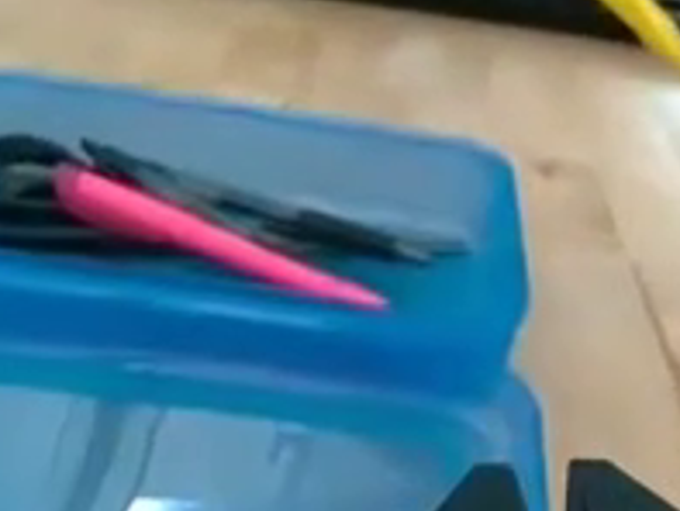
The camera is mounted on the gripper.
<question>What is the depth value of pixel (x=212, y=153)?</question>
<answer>The scene depth at pixel (x=212, y=153) is 44.9 cm.</answer>
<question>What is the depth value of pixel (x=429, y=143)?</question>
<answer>The scene depth at pixel (x=429, y=143) is 43.7 cm.</answer>
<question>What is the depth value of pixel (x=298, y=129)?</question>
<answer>The scene depth at pixel (x=298, y=129) is 44.3 cm.</answer>
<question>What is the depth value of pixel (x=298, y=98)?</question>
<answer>The scene depth at pixel (x=298, y=98) is 56.1 cm.</answer>
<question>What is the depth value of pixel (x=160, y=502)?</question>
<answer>The scene depth at pixel (x=160, y=502) is 30.0 cm.</answer>
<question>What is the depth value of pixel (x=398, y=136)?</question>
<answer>The scene depth at pixel (x=398, y=136) is 43.8 cm.</answer>
